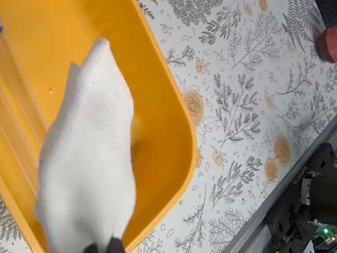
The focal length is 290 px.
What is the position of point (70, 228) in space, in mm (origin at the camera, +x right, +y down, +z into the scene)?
(-31, 30, 93)

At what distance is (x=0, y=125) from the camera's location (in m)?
0.22

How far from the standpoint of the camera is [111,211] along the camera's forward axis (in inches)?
3.70

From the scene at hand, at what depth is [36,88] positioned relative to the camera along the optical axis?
0.24 m

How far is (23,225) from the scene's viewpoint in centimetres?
17.4

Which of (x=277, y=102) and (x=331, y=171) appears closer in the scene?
(x=277, y=102)

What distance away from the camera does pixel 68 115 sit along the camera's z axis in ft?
0.32

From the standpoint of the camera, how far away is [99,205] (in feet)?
0.30

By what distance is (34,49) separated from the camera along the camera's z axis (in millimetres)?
241

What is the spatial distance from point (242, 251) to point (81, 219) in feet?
1.17

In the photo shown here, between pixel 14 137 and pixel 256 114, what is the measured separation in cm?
33.5

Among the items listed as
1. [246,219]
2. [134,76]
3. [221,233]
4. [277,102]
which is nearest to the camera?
[134,76]

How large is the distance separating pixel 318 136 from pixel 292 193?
13.1 centimetres

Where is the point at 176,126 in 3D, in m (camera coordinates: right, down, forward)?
(0.005, -0.001, 0.283)

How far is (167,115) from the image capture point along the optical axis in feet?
0.93

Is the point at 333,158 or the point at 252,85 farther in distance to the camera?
the point at 333,158

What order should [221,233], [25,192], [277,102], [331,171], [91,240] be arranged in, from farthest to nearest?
[331,171]
[277,102]
[221,233]
[25,192]
[91,240]

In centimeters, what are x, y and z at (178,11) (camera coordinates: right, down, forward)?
(1.1, -13.7, 37.2)

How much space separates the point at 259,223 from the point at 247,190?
0.04 meters

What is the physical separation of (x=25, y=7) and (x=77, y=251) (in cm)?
22.2

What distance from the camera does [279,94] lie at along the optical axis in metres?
0.50

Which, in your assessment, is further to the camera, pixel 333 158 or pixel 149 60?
pixel 333 158

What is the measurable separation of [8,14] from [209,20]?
0.27 m
